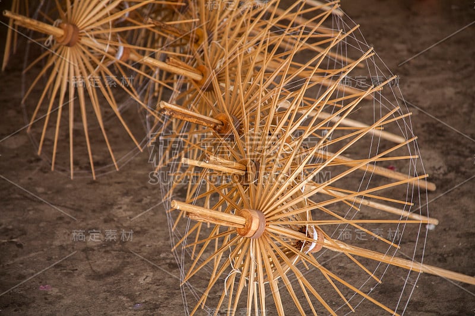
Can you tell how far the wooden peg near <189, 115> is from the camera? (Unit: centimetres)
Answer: About 111.7 cm from the camera.
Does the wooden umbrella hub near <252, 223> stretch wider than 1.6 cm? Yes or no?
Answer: yes
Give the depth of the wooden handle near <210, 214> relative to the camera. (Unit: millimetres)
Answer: Depth: 940 mm.
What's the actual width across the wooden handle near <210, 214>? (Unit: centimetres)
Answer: My estimate is 1.6 cm.
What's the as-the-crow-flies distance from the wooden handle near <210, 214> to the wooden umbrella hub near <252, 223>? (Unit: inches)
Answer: It comes to 2.6 in.
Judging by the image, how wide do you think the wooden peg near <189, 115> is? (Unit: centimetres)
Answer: Around 1.6 cm, I'd say.
